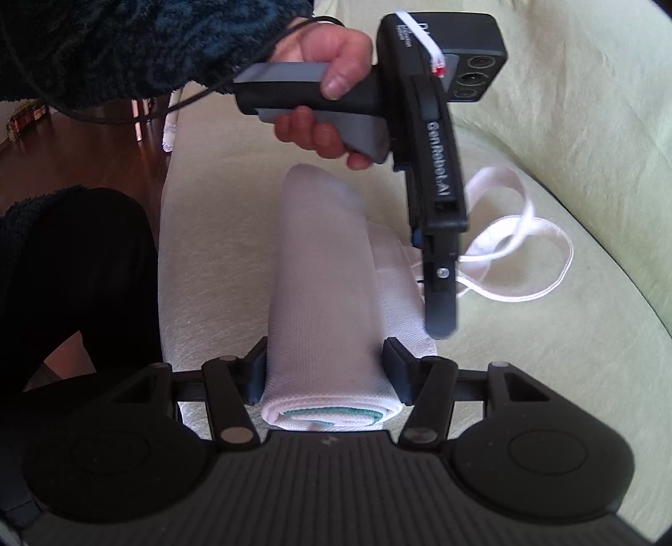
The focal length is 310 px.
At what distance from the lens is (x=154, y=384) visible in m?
0.07

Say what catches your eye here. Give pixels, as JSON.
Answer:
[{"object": "white fabric shopping bag", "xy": [323, 294]}, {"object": "pale green couch seat", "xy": [527, 366]}, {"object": "wooden floor", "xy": [84, 139]}]

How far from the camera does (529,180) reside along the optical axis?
1.466 feet

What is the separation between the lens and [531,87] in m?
0.38

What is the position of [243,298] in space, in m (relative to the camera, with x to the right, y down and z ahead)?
(-0.084, 0.026, 0.305)

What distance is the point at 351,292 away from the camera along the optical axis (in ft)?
0.49

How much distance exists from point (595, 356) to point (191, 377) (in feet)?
1.31

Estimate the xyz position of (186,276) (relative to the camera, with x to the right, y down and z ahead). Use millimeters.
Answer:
(-154, 6, 319)

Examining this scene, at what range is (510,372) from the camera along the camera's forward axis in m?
0.08

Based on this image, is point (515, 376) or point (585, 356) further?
point (585, 356)

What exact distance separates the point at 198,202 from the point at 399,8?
730 mm

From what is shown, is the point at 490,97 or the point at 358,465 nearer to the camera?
the point at 358,465

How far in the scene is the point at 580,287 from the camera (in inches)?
13.27

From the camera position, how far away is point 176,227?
0.38 meters

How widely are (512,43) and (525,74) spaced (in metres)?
0.07

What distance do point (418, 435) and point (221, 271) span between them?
0.30 meters

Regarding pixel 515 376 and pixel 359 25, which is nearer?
pixel 515 376

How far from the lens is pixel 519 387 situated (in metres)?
0.07
